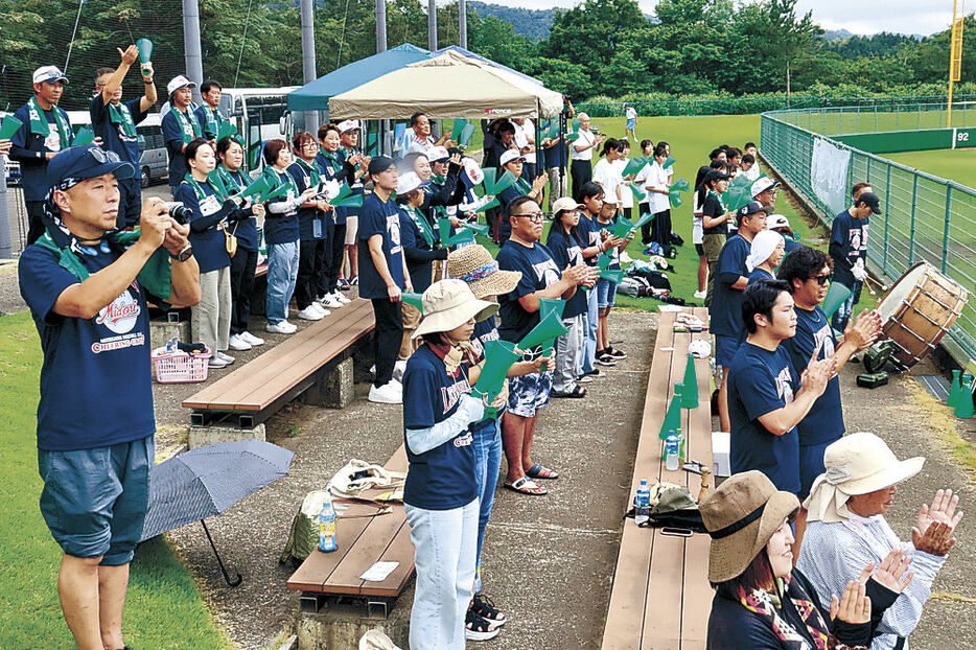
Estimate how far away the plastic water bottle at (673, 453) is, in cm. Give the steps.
Edge pixels: (672, 430), (672, 470)
True size: about 27.2 cm
Apparent size = 470 - 430 = 40 px
Focal length: about 1010 px
Distance from the camera = focal length * true size / apparent size = 1010 * 27.2 / 40 = 686.8 cm
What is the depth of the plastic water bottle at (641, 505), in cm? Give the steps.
Edge pixels: (643, 479), (641, 526)
True size: about 27.3 cm
Apparent size = sqrt((643 - 641)^2 + (526 - 479)^2) = 47 px
Distance from the camera = focal length * true size / apparent size = 1010 * 27.3 / 47 = 586.7 cm
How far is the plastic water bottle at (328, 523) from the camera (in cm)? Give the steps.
Edge pixels: (327, 496), (327, 552)
True size: about 30.2 cm
Apparent size = 552 - 496 = 56 px
Distance from the camera = focal length * true size / apparent size = 1010 * 30.2 / 56 = 544.7 cm
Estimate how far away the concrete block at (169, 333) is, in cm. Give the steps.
Edge pixels: (150, 335), (190, 335)
True size: about 37.3 cm
Apparent size = 190 - 150 = 40 px
Distance from the camera = focal length * true size / apparent size = 1010 * 37.3 / 40 = 941.8 cm
